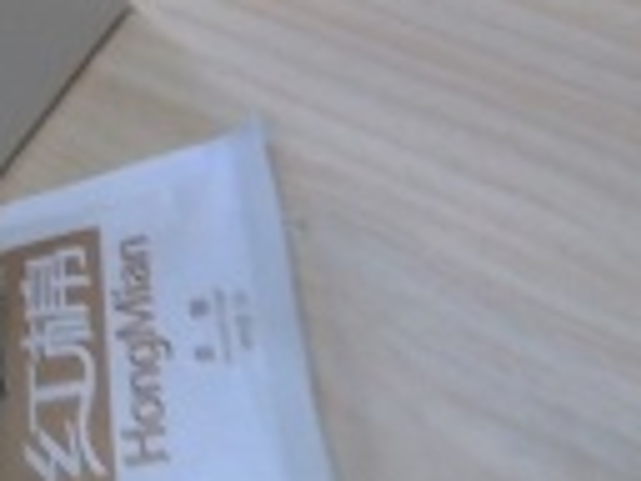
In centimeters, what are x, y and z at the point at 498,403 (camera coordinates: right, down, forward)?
(2.5, 2.2, 15.5)

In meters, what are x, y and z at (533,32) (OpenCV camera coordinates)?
(0.036, -0.035, 0.183)

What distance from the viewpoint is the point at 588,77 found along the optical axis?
0.177m

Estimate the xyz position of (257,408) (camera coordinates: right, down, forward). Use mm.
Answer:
(-9, 24, 160)

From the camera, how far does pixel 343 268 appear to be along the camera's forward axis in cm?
16.9

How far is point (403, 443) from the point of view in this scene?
0.155 metres

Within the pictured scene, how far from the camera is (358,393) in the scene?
16.0cm

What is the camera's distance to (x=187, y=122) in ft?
0.618

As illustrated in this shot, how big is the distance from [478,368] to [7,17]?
0.093 m

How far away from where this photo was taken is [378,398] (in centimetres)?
15.9

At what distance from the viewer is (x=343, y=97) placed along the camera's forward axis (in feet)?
0.606

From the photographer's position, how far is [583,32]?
0.181m

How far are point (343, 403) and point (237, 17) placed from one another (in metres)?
0.077

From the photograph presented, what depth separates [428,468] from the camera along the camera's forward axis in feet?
0.501
